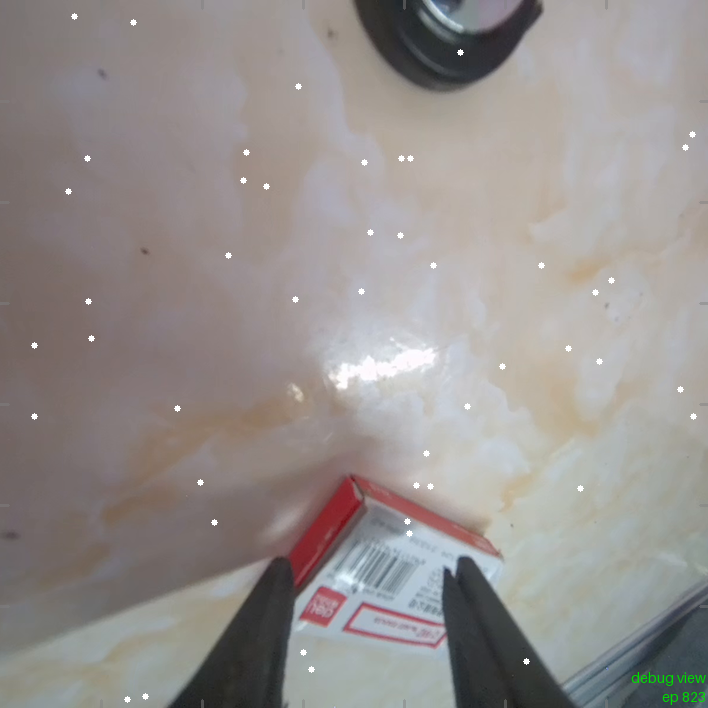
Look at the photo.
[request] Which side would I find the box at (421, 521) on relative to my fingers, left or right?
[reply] Right
